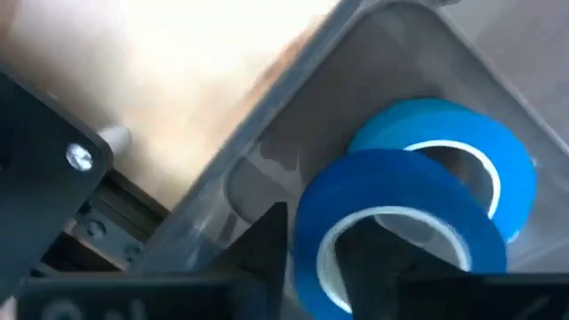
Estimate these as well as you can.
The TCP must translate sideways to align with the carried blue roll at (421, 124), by 0.036 m to the right.
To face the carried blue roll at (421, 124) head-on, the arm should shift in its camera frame up.
